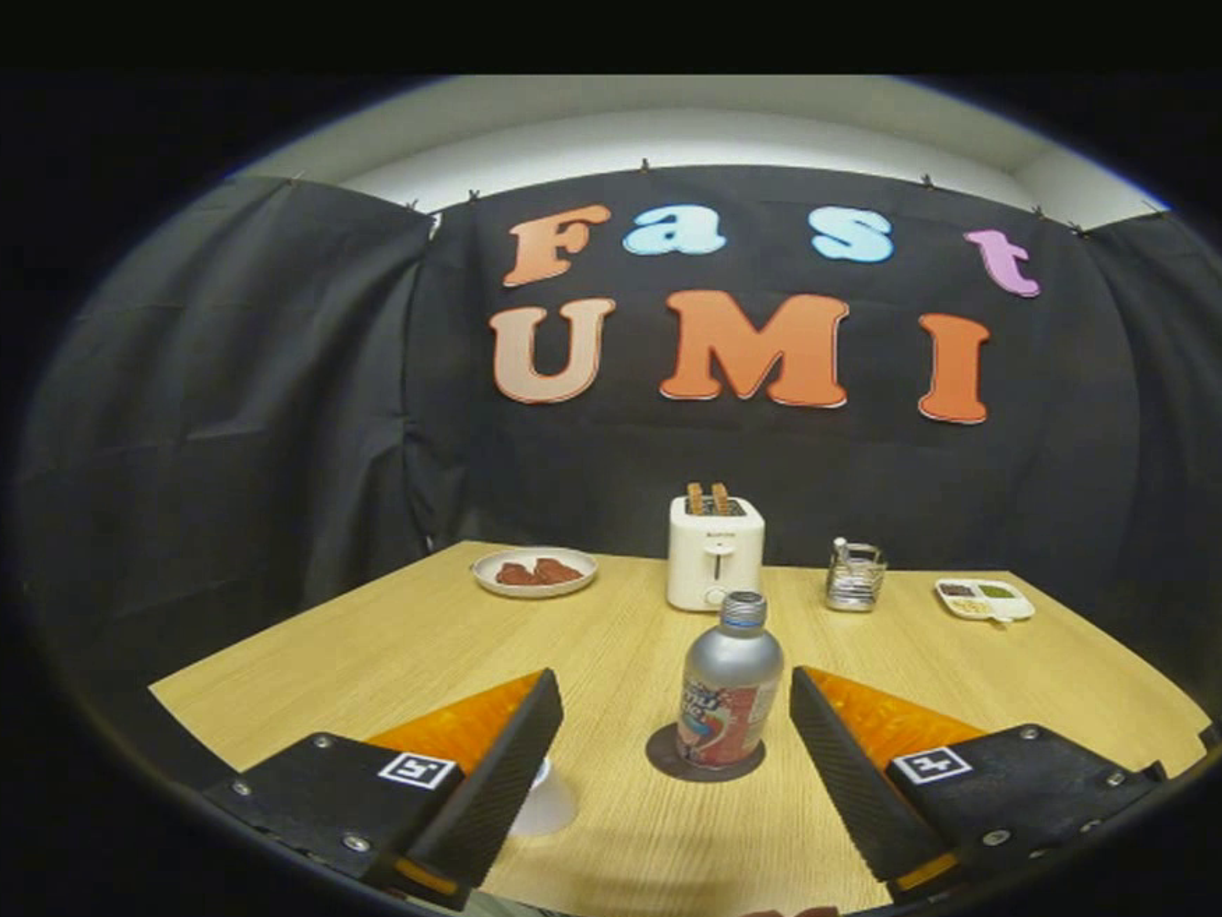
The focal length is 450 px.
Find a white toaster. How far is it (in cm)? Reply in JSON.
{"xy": [713, 539], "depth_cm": 64.2}
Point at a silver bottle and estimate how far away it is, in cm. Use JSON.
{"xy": [733, 658], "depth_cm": 29.4}
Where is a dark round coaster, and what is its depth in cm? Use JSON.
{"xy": [664, 744], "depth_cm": 37.6}
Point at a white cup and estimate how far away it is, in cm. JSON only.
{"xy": [546, 811], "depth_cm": 23.0}
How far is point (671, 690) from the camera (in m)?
0.484
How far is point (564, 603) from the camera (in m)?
0.726
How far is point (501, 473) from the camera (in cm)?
100.6
